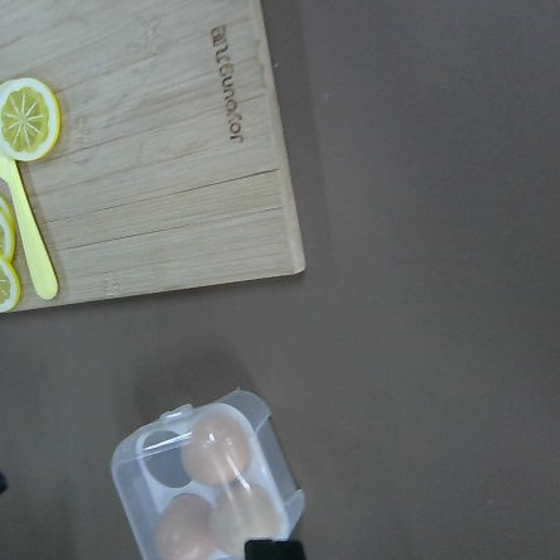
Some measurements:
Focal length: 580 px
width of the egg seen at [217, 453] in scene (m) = 0.039
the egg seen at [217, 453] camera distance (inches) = 14.0
